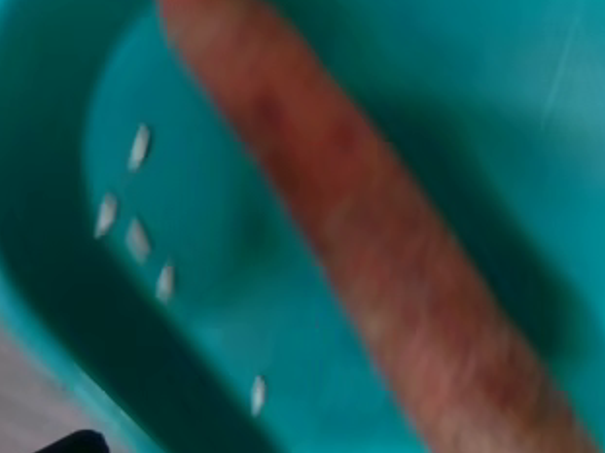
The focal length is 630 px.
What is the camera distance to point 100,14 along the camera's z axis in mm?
96

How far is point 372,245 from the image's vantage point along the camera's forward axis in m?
0.089

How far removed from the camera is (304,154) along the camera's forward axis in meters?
0.085

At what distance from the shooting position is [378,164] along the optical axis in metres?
0.089

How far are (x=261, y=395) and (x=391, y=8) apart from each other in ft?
0.250

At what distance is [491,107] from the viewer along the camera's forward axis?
0.103 meters

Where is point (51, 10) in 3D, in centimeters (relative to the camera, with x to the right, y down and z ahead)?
(-3.3, -2.9, 9.2)

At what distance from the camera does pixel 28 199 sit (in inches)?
4.16

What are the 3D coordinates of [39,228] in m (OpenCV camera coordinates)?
(-0.040, 0.000, 0.108)

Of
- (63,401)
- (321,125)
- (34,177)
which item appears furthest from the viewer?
(63,401)

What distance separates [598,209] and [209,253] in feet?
0.232

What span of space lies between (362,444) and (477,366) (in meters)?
0.047

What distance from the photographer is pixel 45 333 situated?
10.8 centimetres

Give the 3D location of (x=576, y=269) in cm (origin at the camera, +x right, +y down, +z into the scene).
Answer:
(5.2, 0.8, 11.3)

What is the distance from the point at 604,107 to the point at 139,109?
7.7 centimetres

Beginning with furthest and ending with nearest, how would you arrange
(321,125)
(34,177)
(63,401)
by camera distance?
1. (63,401)
2. (34,177)
3. (321,125)

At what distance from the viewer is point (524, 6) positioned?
0.097m

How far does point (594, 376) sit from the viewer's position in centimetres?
12.2

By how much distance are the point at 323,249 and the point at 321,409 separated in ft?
0.165

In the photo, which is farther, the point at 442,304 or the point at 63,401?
the point at 63,401

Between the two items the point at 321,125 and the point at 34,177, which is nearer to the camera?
the point at 321,125

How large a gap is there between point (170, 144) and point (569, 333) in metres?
0.082

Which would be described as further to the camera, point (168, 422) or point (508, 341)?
point (168, 422)
